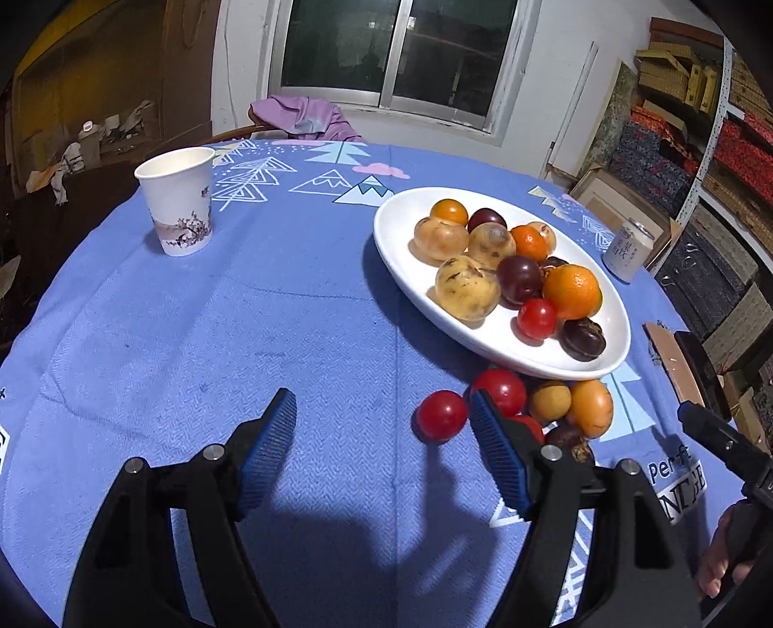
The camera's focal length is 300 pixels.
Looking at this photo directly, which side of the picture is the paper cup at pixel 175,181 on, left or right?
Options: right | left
left
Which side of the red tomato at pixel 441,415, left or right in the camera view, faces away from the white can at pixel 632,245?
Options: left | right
left
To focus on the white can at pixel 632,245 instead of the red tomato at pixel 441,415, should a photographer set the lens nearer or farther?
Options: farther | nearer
farther
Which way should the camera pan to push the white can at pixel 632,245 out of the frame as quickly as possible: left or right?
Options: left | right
left
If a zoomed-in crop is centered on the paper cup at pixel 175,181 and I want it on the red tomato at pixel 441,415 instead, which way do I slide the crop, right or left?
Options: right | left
right
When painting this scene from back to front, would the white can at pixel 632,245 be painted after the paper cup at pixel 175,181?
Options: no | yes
no
